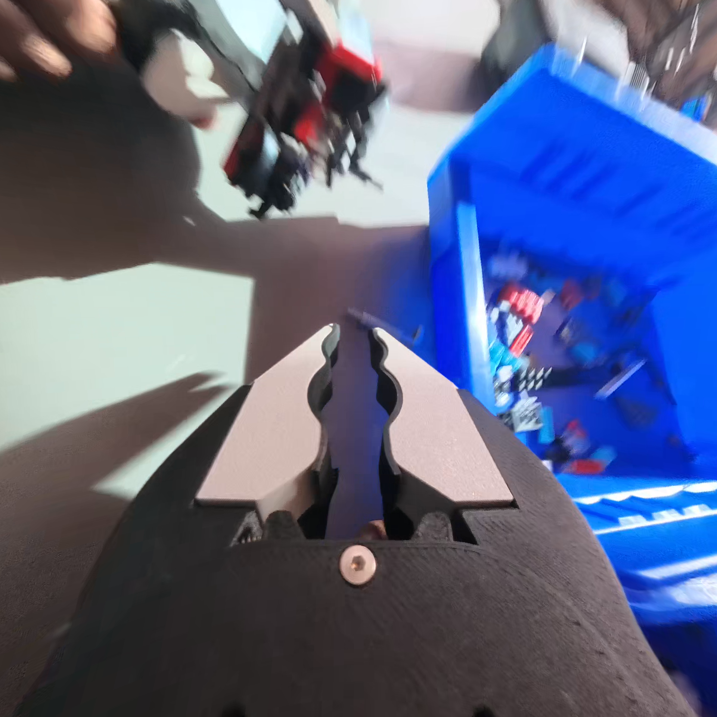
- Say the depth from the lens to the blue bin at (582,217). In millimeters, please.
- The depth is 227 mm.
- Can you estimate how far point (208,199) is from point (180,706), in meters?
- It comes to 0.202 m.
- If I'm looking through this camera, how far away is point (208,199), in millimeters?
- About 173 mm.
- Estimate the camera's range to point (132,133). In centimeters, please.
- 16.6 cm, roughly.
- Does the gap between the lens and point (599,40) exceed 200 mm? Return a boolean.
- True
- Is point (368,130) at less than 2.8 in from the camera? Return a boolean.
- False
